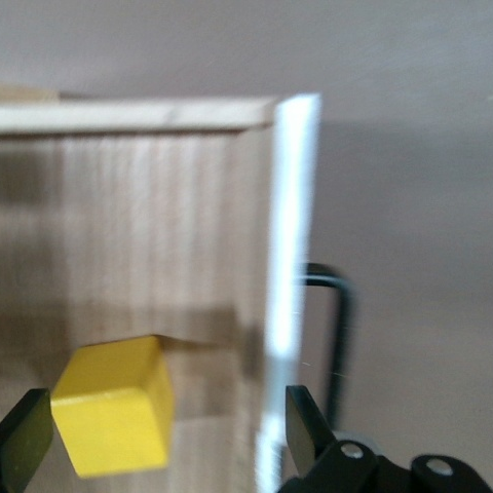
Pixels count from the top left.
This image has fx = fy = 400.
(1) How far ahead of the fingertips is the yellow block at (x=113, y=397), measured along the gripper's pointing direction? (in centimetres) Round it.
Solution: Approx. 1 centimetre.
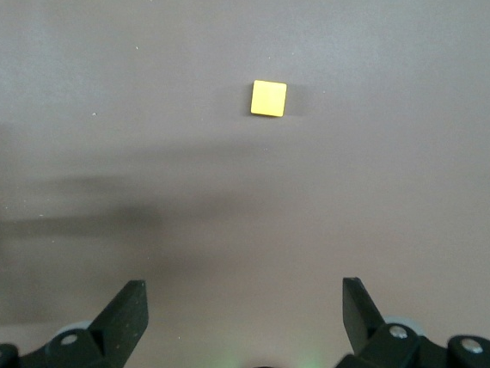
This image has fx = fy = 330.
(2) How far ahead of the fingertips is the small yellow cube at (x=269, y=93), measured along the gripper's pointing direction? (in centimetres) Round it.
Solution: Approx. 38 centimetres.
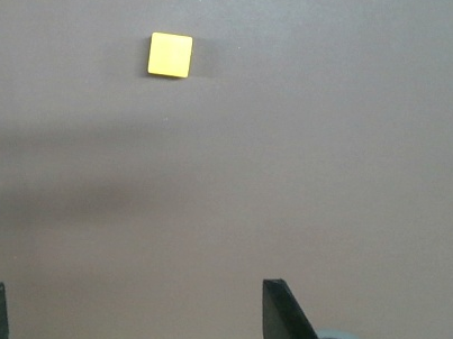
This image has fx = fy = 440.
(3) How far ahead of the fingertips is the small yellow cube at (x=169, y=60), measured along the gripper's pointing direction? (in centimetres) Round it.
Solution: Approx. 40 centimetres.
